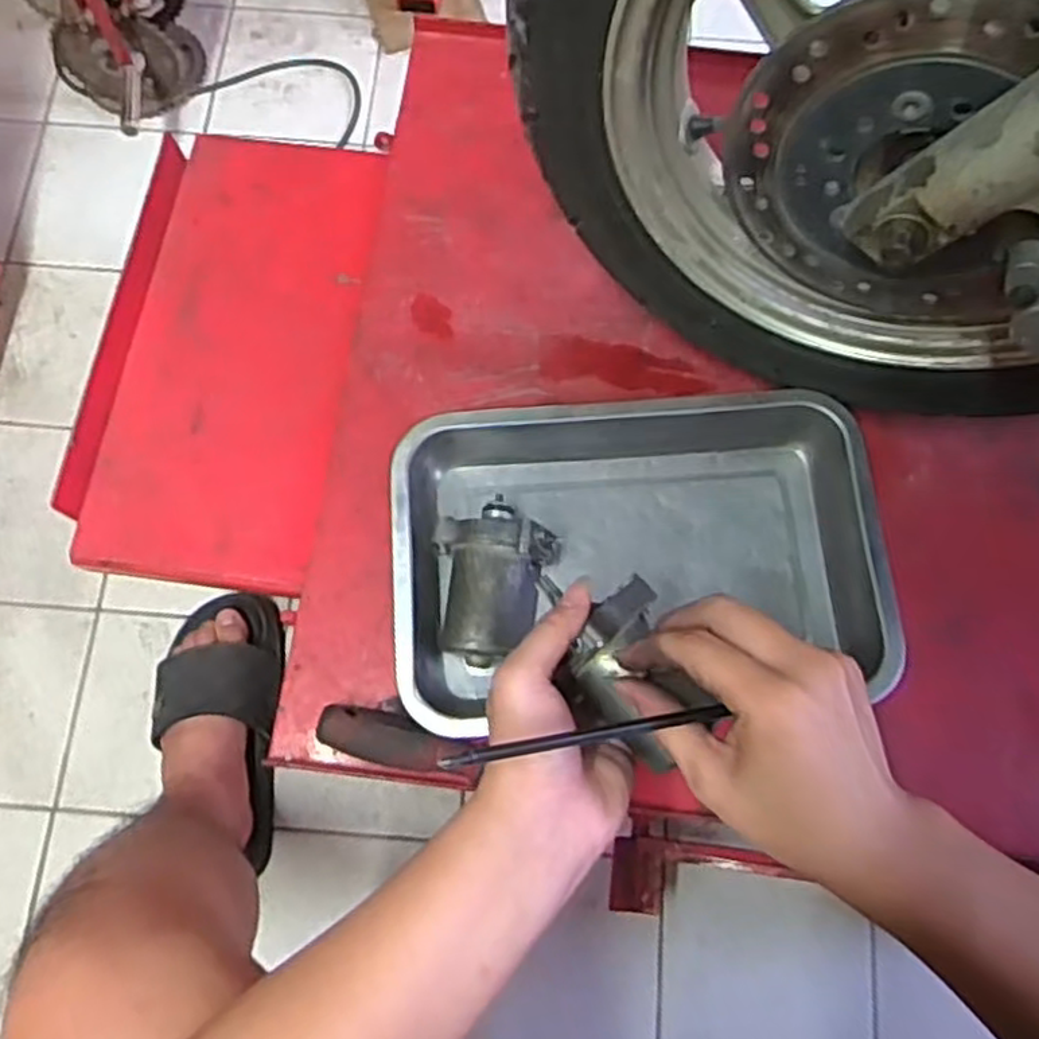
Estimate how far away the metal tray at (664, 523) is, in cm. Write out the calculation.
Opposite edges: (390, 578), (881, 529)
Actual size ≈ 32.4 cm
Size in pixels = sqrt((881 - 390)^2 + (578 - 529)^2) = 493 px
Focal length ≈ 880 px
Depth = focal length * actual size / size in pixels = 880 * 32.4 / 493 = 57.8 cm
